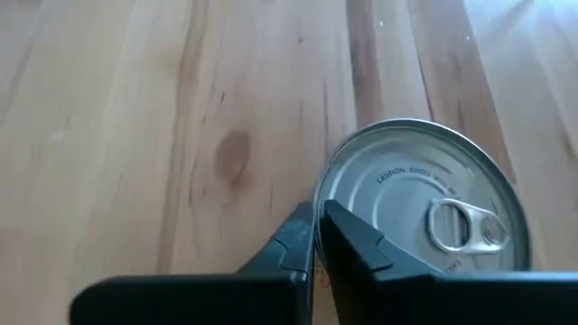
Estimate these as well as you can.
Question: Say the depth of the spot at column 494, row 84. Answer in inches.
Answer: From the lens, the spot at column 494, row 84 is about 6.9 inches away.

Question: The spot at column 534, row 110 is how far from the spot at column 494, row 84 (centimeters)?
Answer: The distance separating the spot at column 494, row 84 and the spot at column 534, row 110 is roughly 2.7 centimeters.

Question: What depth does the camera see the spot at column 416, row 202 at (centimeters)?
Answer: In camera coordinates, the spot at column 416, row 202 has a depth of 12.9 centimeters.

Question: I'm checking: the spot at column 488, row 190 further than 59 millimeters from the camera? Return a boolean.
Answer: True

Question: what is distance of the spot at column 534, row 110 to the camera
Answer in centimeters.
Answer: The spot at column 534, row 110 sits 17.3 centimeters from the camera.

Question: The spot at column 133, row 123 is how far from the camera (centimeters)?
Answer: From where the picture was taken, the spot at column 133, row 123 is about 14.2 centimeters away.

